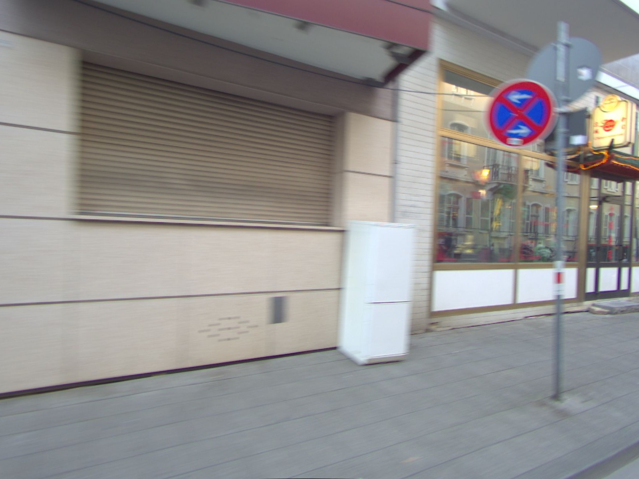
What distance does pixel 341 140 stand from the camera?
186 inches

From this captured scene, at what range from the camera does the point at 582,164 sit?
7927 mm

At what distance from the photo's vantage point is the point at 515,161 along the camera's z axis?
6745 mm

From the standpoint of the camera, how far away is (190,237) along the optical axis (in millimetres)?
3714

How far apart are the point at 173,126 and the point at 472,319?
198 inches

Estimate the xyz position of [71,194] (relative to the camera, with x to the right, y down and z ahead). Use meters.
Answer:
(-2.17, -0.38, 3.40)

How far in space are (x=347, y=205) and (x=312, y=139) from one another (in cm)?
88

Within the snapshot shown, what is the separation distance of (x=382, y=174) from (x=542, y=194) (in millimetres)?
4880

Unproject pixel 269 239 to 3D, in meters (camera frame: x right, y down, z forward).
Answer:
(-0.53, 0.00, 4.17)

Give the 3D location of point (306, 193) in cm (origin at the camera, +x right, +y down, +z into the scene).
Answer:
(-16, -53, 474)

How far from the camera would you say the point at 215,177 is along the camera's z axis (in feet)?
13.5

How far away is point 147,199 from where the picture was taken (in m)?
3.79

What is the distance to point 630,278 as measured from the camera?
1015cm

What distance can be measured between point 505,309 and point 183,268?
542cm

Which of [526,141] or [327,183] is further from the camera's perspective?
[327,183]

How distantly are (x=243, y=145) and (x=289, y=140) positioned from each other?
0.57m

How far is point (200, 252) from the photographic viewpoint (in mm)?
3792

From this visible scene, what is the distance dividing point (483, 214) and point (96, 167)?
18.4 feet

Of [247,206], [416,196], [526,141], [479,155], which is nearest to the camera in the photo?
[526,141]

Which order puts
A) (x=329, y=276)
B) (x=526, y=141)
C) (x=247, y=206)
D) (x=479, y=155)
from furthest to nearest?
1. (x=479, y=155)
2. (x=329, y=276)
3. (x=247, y=206)
4. (x=526, y=141)

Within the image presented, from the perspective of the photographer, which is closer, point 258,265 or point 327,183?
point 258,265

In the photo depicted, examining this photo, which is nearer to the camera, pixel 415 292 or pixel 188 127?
pixel 188 127

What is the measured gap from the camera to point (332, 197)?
488 cm
